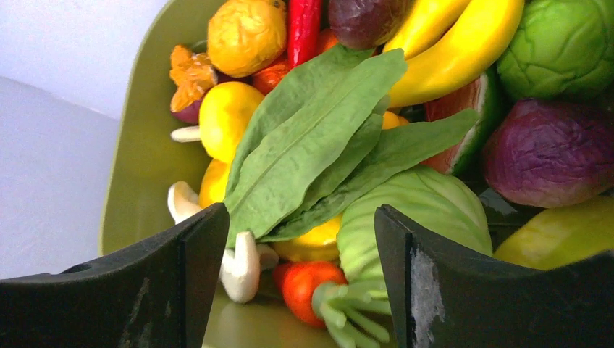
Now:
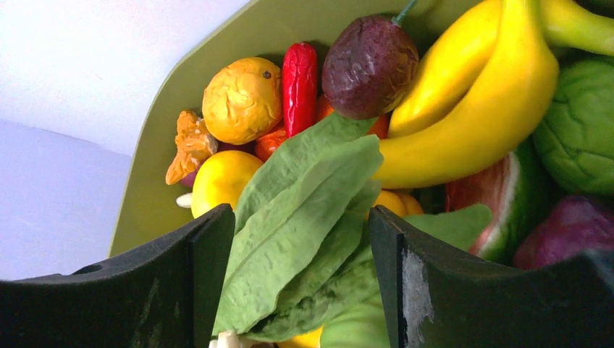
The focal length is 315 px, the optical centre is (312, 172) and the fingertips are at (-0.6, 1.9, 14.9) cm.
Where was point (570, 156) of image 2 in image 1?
[522, 69]
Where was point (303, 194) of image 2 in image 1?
[329, 105]
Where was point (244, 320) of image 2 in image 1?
[266, 221]
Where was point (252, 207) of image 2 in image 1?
[261, 130]
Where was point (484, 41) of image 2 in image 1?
out of view
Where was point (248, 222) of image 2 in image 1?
[265, 139]
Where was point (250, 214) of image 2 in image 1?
[261, 137]
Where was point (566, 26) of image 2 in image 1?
out of view
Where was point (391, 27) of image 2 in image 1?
out of view
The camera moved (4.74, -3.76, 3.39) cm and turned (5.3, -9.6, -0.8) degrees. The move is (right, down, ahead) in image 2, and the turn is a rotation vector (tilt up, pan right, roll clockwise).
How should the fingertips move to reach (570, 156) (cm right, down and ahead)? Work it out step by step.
Same point in image 1: (522, 69)
Lens distortion: small
Without the rotation = (522, 69) rotated by (-5.3, 9.6, 0.8) degrees = (603, 92)
Disparity in y = 92 - 156 = -64 px
Pixels from centre = 92 - 172 = -80 px
Depth = (focal length * move down - pixels from centre * move ahead) / disparity = (315 * (-3.76) - (-80) * 3.39) / (-64) = (-1184.4 - (-271.2)) / (-64) = -913.2 / (-64) = 14.3 cm
Right of the camera: about 11.9 cm
Down from the camera: about -0.7 cm
From the fingertips = (right, down, depth) - fingertips = (11.9, -0.7, 14.3) - (-0.6, 1.9, 14.9) = (12.5, -2.6, -0.6) cm
Between the fingers? no
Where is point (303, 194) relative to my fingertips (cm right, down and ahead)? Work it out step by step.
Same point in image 1: (329, 105)
Lens distortion: small
Without the rotation = (329, 105) rotated by (-5.3, 9.6, 0.8) degrees = (383, 134)
Disparity in x = 383 - 303 = 80 px
Pixels from centre = 383 - 312 = 71 px
Depth = (focal length * move right - pixels from centre * move ahead) / disparity = (315 * 4.74 - 71 * 3.39) / 80 = (1493.1 - 240.69) / 80 = 1252.41 / 80 = 15.7 cm
Right of the camera = (x - centre x) * depth / focal length = (303 - 312) * 15.7 / 315 = -0.4 cm
Down from the camera = (y - centre y) * depth / focal length = (194 - 172) * 15.7 / 315 = 1.1 cm
From the fingertips = (right, down, depth) - fingertips = (-0.4, 1.1, 15.7) - (-0.6, 1.9, 14.9) = (0.2, -0.8, 0.8) cm
Between the fingers? maybe
